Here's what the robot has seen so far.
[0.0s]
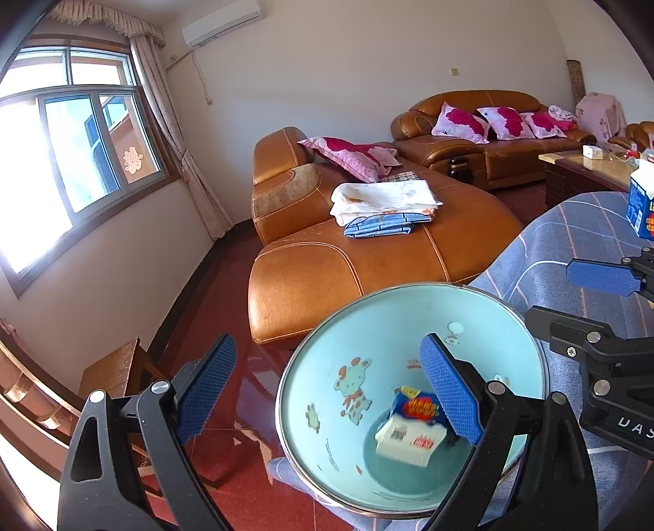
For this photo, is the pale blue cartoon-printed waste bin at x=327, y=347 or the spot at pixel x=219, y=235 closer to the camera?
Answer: the pale blue cartoon-printed waste bin at x=327, y=347
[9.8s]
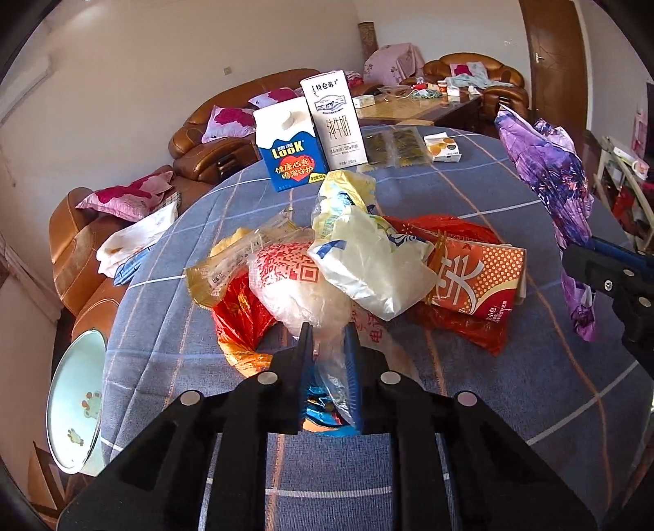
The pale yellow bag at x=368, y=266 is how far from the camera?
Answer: 0.10m
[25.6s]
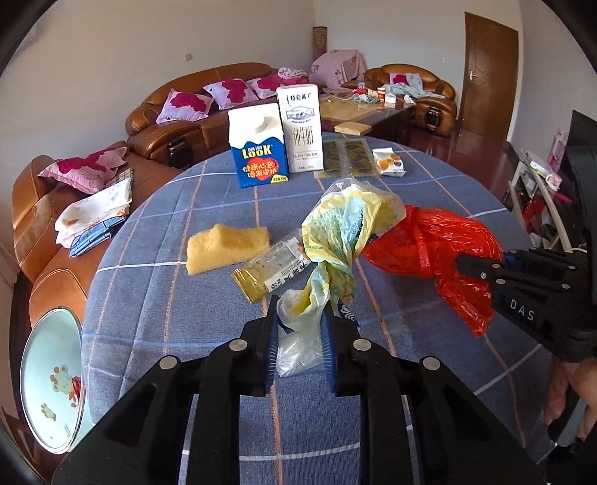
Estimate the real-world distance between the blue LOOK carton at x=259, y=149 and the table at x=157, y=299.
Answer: 0.22m
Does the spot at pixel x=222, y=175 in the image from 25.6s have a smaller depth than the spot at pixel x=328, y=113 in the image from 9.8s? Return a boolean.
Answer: false
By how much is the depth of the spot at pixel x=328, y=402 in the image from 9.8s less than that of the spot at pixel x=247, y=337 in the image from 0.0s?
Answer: 1.16m
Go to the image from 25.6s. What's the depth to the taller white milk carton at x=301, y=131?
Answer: 0.29m
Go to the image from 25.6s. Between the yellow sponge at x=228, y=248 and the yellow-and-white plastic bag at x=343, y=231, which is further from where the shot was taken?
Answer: the yellow sponge
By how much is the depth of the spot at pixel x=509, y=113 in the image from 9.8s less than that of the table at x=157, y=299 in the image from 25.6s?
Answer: 0.09m
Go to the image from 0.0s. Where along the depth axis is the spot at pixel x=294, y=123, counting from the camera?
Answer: 2.12m
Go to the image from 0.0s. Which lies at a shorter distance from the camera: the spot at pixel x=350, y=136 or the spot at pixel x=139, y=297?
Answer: the spot at pixel x=139, y=297
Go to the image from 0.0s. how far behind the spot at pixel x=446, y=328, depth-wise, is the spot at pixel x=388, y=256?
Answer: 0.47m
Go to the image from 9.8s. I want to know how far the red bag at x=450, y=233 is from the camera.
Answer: 0.14m
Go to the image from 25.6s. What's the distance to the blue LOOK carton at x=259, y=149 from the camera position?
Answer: 0.29m
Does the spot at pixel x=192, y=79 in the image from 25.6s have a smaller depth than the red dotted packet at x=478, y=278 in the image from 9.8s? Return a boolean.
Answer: false
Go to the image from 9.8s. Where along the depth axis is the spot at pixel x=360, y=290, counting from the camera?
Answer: 0.10m
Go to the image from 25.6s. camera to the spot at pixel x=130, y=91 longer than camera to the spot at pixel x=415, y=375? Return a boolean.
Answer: true
